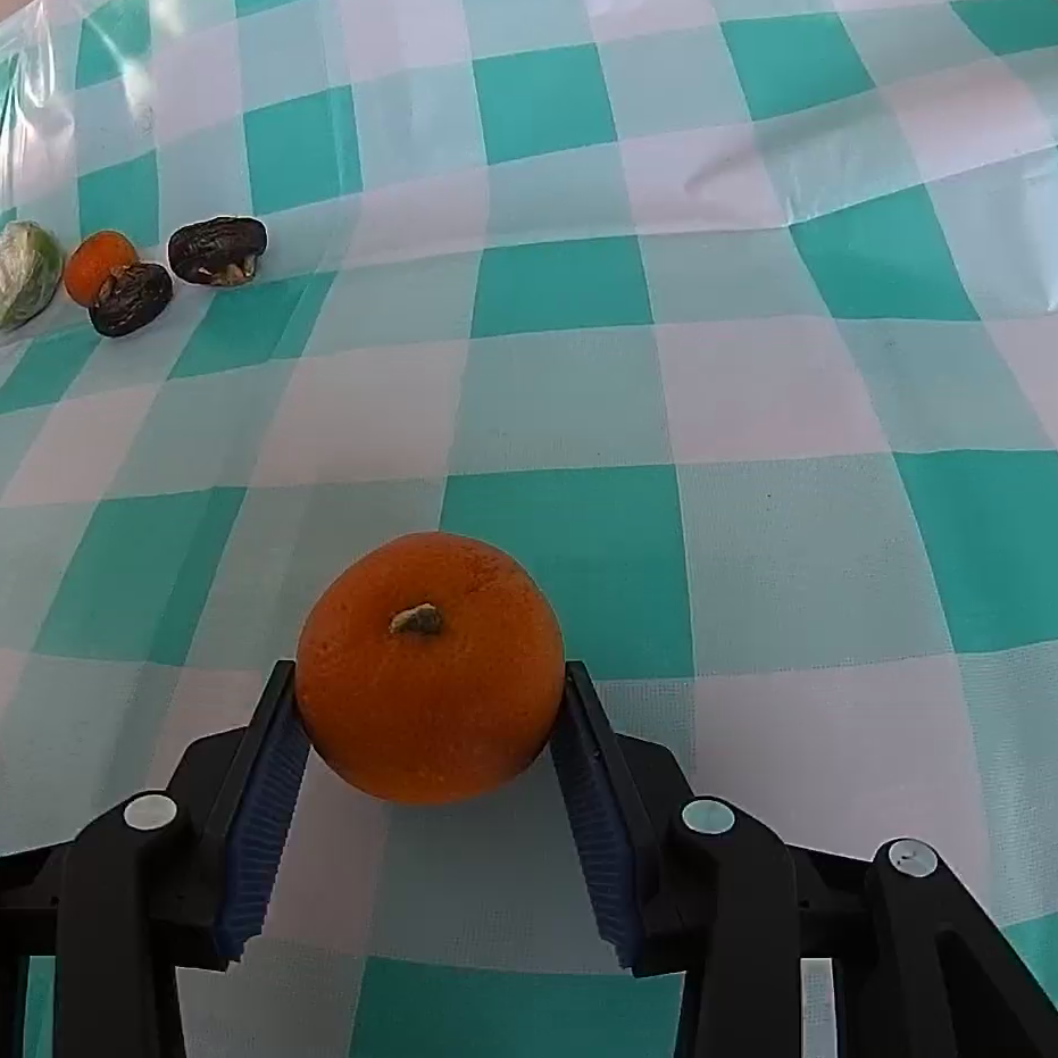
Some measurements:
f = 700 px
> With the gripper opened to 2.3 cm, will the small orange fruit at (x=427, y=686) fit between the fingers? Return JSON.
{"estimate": false}
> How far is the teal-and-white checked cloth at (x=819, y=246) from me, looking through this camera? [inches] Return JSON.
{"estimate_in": 8.0}
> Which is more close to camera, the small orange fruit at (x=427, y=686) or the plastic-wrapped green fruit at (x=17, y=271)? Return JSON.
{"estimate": "small orange fruit"}
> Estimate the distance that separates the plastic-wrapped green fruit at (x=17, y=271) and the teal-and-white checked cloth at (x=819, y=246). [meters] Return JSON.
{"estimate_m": 0.367}
